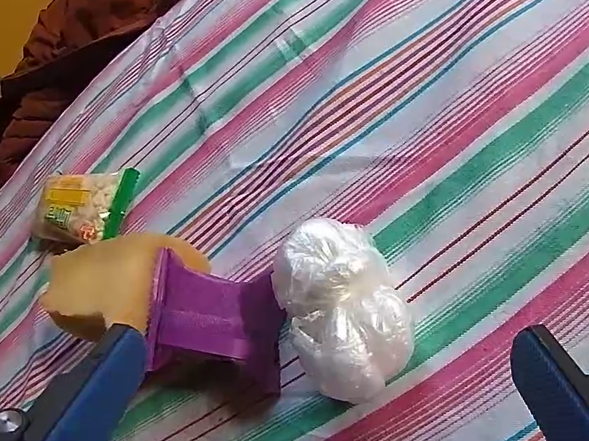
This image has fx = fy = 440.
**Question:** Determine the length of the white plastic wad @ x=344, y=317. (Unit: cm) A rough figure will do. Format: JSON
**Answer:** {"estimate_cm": 7}

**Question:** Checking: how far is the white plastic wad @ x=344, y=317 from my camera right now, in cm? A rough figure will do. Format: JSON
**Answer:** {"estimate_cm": 15}

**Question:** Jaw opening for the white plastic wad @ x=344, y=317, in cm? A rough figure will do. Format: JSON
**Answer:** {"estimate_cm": 4}

